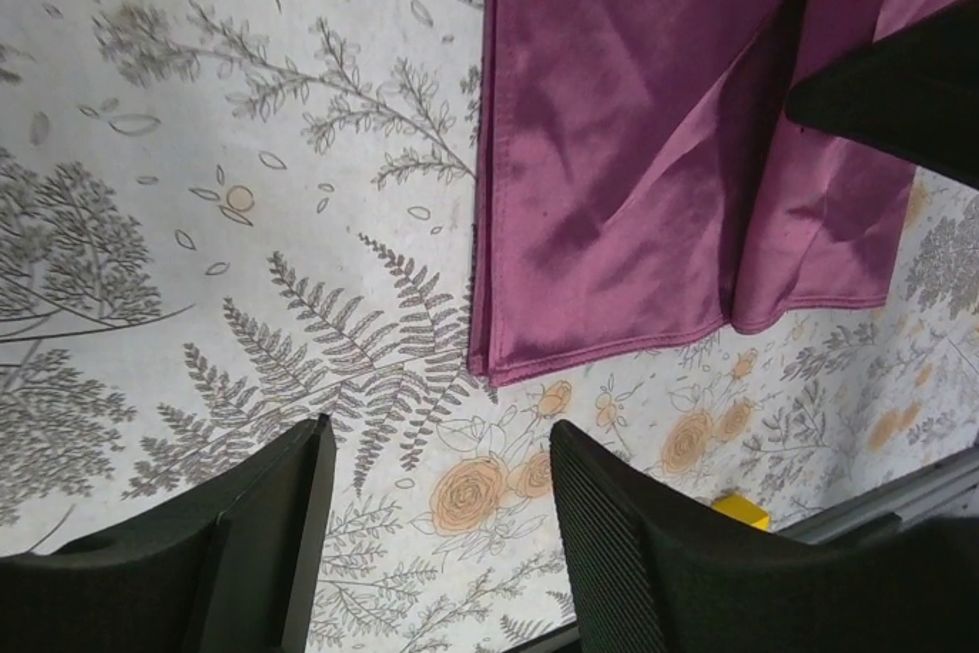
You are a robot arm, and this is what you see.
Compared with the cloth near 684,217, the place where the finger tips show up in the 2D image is lower.
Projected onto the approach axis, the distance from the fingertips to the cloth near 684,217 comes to 13.6 cm.
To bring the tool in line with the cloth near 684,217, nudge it right.
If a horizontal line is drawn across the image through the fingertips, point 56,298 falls above it.
